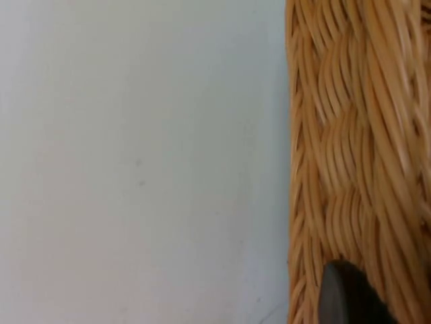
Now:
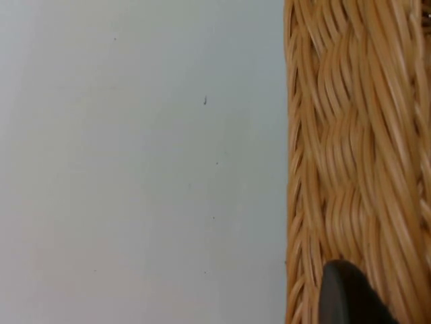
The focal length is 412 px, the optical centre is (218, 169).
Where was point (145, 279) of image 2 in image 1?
out of view
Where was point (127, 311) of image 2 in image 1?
out of view
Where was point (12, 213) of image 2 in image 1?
out of view
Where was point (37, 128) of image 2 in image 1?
out of view
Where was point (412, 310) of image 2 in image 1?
on the gripper
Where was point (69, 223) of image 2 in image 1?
out of view
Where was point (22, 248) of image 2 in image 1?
out of view
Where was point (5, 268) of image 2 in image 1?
out of view
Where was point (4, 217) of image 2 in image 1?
out of view
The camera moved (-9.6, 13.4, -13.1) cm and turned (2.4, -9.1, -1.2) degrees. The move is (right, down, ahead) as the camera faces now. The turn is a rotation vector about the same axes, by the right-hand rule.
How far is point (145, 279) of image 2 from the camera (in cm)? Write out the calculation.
Match in image 1: out of view, so can't triangulate
Depth by eye: about 24.8 cm
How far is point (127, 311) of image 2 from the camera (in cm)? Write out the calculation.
Match in image 1: out of view, so can't triangulate
Depth by eye: about 24.0 cm
